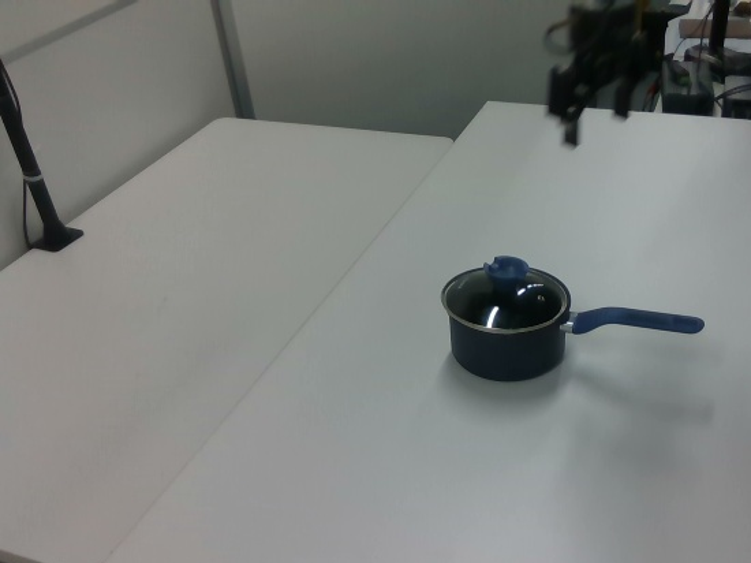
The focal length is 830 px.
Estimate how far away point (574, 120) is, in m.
0.985
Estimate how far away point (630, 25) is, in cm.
92.0
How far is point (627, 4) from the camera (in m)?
0.915
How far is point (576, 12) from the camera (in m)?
0.920
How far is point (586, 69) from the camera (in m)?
0.948
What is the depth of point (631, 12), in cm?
91.1
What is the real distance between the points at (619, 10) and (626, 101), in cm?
14.8
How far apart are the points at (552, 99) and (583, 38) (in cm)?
7.4
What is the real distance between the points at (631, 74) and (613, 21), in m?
0.105
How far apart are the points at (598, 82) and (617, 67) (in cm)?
3.2
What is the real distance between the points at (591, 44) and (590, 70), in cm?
3.3
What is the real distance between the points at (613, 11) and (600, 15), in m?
0.016
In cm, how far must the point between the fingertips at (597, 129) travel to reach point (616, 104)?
4.6
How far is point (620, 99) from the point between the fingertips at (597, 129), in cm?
4.9
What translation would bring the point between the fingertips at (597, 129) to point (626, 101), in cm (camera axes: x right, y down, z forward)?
3.6, -3.4, 0.0
